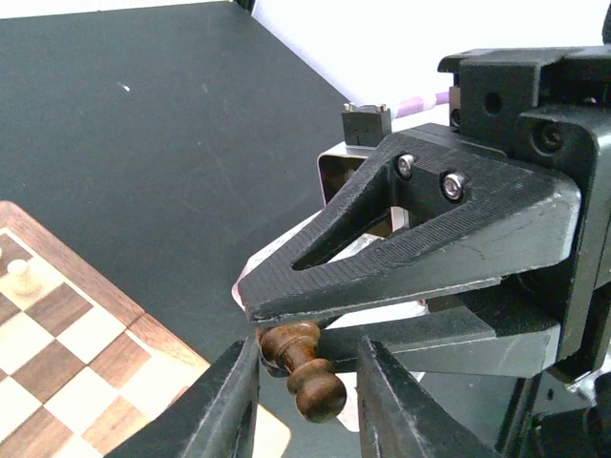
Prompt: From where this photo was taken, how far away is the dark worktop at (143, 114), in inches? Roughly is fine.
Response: 17 inches

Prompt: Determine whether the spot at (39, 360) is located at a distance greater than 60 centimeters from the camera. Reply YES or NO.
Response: NO

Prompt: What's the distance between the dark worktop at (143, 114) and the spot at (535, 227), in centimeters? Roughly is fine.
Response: 44 centimeters

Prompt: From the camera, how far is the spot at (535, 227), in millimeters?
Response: 82 millimeters

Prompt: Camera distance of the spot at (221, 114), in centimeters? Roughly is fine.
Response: 48 centimeters

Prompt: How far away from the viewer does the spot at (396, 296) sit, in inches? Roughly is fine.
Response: 4 inches

